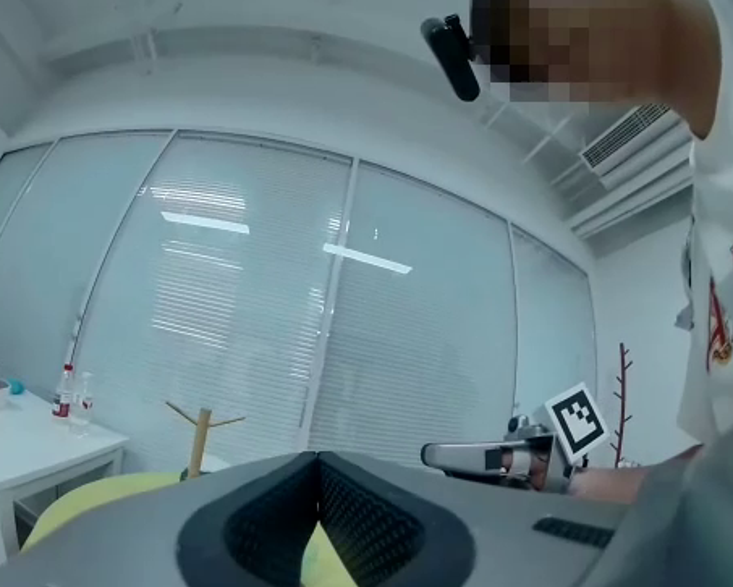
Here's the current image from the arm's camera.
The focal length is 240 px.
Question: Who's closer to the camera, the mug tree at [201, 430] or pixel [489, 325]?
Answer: The mug tree at [201, 430].

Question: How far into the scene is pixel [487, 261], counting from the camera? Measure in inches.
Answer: Approx. 57.9 inches.

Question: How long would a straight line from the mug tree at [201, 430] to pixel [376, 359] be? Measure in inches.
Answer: Approx. 31.2 inches.

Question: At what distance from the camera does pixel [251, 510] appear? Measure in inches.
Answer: Approx. 1.9 inches.

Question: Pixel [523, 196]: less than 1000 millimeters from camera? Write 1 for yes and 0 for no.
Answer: 0

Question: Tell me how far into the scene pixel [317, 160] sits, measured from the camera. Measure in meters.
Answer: Approx. 1.329 meters.

